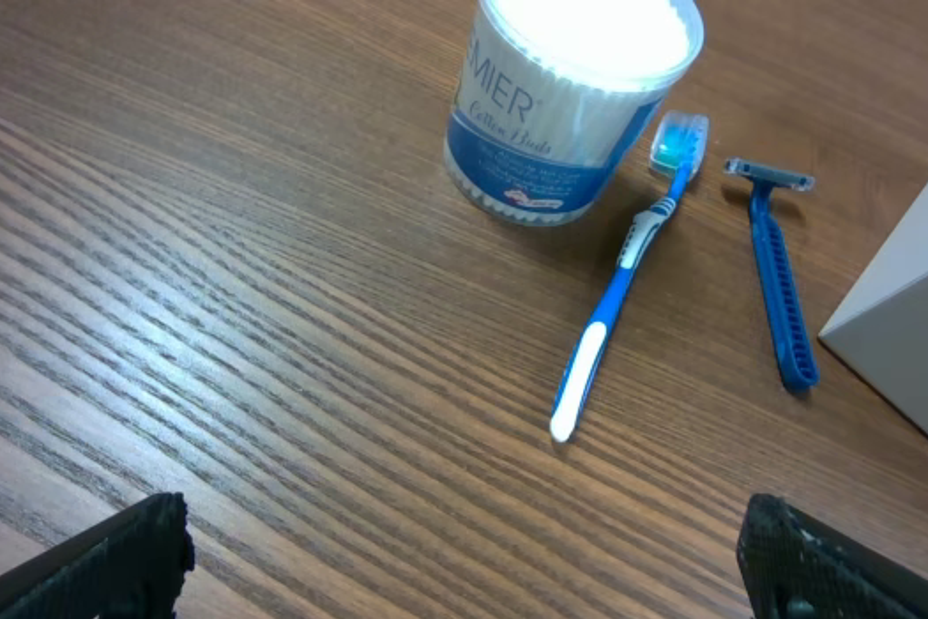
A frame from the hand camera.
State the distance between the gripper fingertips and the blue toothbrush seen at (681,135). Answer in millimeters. 249 mm
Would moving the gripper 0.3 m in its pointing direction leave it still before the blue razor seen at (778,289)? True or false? false
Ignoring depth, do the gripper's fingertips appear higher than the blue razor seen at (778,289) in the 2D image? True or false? false
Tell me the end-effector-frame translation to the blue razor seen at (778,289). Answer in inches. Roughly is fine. right 5 in, down 1 in, forward 6 in
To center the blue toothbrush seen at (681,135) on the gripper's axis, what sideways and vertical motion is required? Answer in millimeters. right 106 mm, up 30 mm
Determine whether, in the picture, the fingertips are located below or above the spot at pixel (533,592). above
